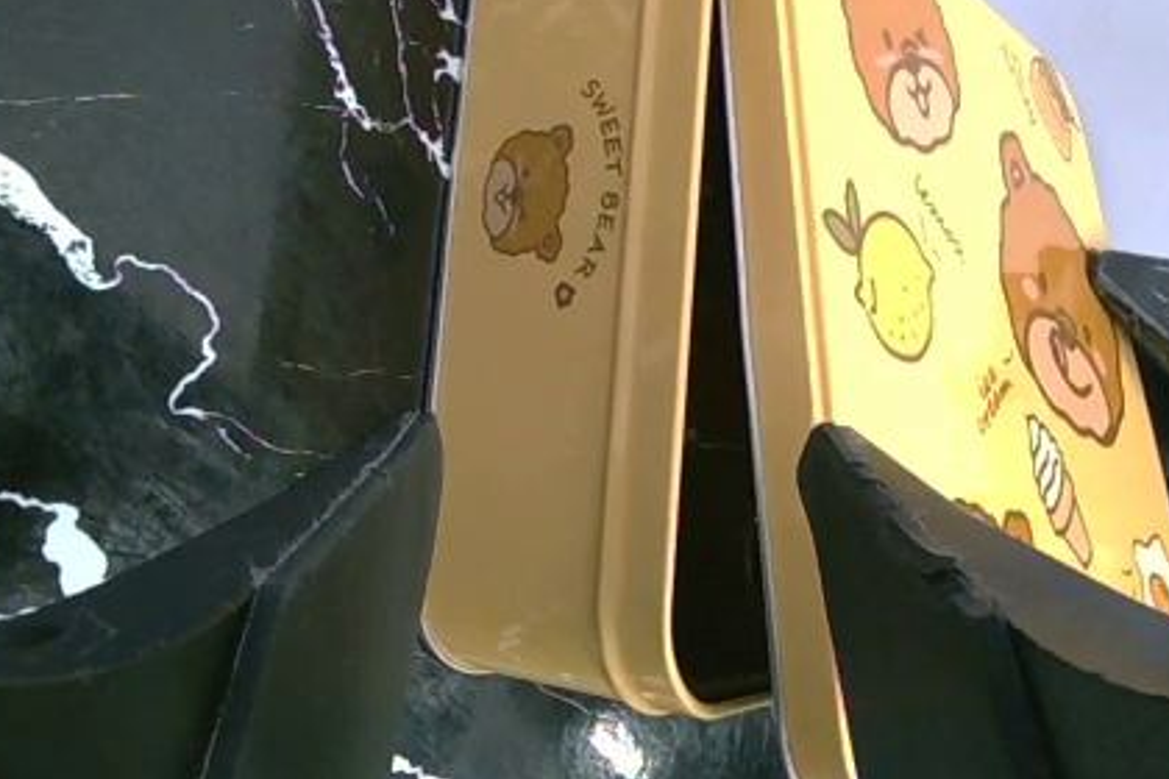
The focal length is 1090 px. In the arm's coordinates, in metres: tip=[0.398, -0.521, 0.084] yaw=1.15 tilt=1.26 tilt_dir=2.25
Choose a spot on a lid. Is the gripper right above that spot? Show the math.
Lid: pixel (919, 204)
Where the gripper would land: (310, 445)
Gap right in the picture ≈ 0.085 m
Gap up in the picture ≈ 0.050 m
Picture right, in the arm's axes = (cos(yaw), sin(yaw)) = (cos(1.15), sin(1.15)) = (0.408, 0.913)
Picture up, in the arm's axes = (-sin(yaw), cos(yaw)) = (-0.913, 0.408)
Move = gap right * picture right + gap up * picture up = 0.085 * (0.408, 0.913) + 0.050 * (-0.913, 0.408) = (-0.011, 0.098) m
Target = tip + move = (0.398, -0.521) + (-0.011, 0.098) = (0.387, -0.423) m
Distance to move = sqrt((-0.011)^2 + 0.098^2) = 0.099 m
Lined up (within 0.02 m)? 0.099 >= 0.02, so no
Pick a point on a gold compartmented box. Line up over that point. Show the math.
Gold compartmented box: pixel (666, 301)
Where the gripper would land: (310, 445)
Gap right in the picture ≈ 0.023 m
Gap up in the picture ≈ 0.024 m
Picture right, in the arm's axes = (cos(yaw), sin(yaw)) = (cos(1.15), sin(1.15)) = (0.408, 0.913)
Picture up, in the arm's axes = (-sin(yaw), cos(yaw)) = (-0.913, 0.408)
Move = gap right * picture right + gap up * picture up = 0.023 * (0.408, 0.913) + 0.024 * (-0.913, 0.408) = (-0.013, 0.031) m
Target = tip + move = (0.398, -0.521) + (-0.013, 0.031) = (0.385, -0.490) m
Distance to move = sqrt((-0.013)^2 + 0.031^2) = 0.034 m
Lined up before the move (within 0.02 m)? 0.034 >= 0.02, so no
